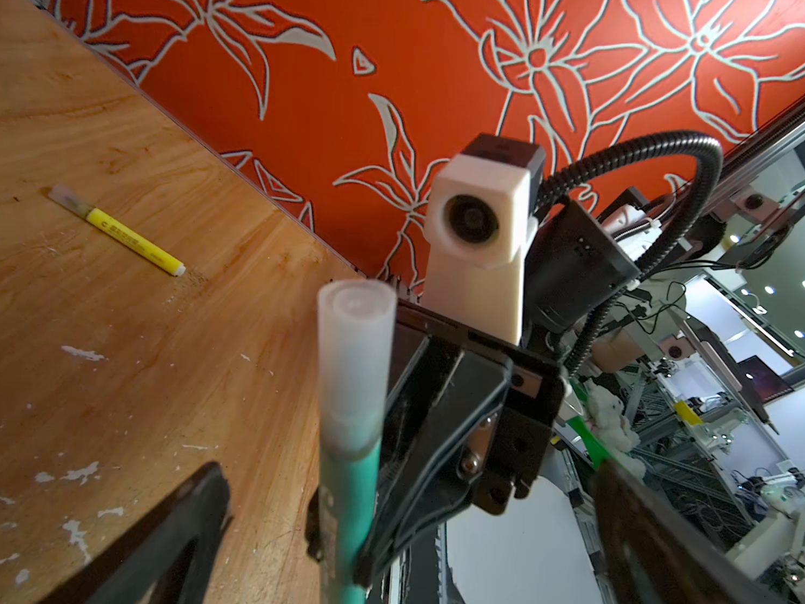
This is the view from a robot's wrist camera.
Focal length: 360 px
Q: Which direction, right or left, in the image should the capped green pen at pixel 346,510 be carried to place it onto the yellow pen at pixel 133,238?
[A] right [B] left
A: [B] left
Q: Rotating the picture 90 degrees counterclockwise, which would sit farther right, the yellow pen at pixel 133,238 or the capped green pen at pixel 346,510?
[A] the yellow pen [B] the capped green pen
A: [B] the capped green pen
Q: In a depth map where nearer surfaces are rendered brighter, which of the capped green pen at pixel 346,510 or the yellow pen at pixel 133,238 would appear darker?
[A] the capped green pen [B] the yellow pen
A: [B] the yellow pen
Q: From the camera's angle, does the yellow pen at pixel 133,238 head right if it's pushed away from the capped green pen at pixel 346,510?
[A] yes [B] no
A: [B] no
